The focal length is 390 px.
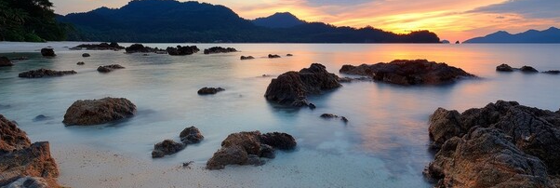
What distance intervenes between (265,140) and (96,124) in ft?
14.5

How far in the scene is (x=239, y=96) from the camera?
1511 cm

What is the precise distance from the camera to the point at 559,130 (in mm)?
6159

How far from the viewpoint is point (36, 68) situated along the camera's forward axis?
85.3ft

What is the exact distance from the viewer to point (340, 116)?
36.3 feet

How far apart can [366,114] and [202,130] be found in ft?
17.2

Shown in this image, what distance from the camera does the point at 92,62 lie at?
105 feet

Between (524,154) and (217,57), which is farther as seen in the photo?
(217,57)

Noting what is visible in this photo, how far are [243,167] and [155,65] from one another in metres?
27.0

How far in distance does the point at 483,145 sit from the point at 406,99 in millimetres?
10258

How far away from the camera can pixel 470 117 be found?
804 centimetres

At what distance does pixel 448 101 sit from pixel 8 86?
18.2m

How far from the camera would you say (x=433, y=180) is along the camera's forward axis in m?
5.97

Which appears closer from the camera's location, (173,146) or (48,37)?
(173,146)

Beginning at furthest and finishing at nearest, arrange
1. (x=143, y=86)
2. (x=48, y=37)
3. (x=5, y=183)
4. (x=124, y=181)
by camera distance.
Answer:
(x=48, y=37)
(x=143, y=86)
(x=124, y=181)
(x=5, y=183)

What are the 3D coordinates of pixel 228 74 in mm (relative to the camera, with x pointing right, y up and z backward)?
(-3276, 1215, -24987)

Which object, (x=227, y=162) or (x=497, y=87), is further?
(x=497, y=87)

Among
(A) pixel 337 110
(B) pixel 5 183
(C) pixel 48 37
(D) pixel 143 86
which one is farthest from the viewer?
(C) pixel 48 37

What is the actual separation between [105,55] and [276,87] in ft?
125

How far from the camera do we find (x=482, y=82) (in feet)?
75.4

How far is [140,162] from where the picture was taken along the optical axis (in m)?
6.70

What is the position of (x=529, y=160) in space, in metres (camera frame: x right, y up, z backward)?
(3.08, -0.82, -4.74)

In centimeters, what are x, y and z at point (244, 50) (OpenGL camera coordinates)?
(-711, 862, -7811)
